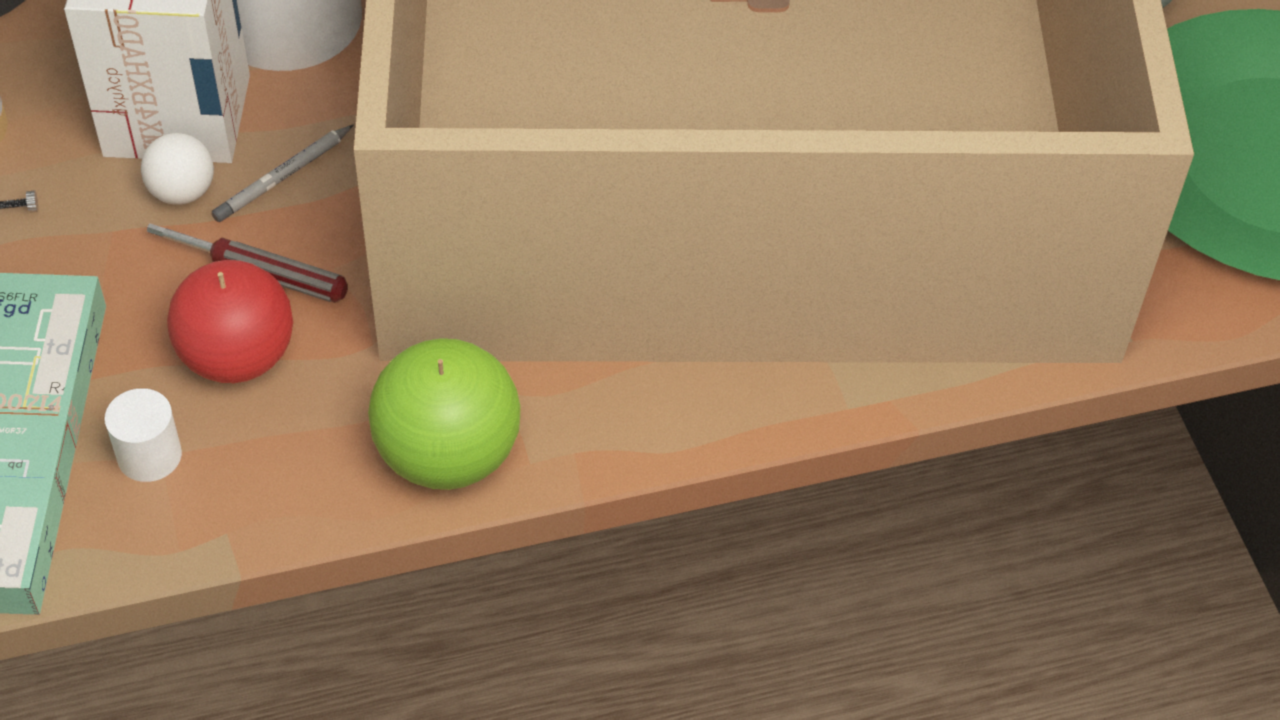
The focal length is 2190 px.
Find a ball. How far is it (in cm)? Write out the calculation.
Position in the image: (177, 168)
Edge pixels: (151, 143), (202, 194)
Apparent span = sqrt((202 - 151)^2 + (194 - 143)^2) = 72 px
Physical span ≈ 3.9 cm
Distance from the camera = focal length * physical span / apparent span = 2190 * 3.9 / 72 = 118.6 cm
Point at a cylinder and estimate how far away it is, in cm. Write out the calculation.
Position in the image: (143, 435)
Edge pixels: (131, 390), (155, 479)
Apparent span = sqrt((155 - 131)^2 + (479 - 390)^2) = 92 px
Physical span ≈ 4.7 cm
Distance from the camera = focal length * physical span / apparent span = 2190 * 4.7 / 92 = 111.9 cm
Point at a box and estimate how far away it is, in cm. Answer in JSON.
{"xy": [161, 71], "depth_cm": 119.1}
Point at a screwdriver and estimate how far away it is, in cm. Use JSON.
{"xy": [268, 262], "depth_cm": 118.9}
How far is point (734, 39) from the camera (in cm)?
131.4
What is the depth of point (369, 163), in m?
1.042
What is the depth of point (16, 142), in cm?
125.6
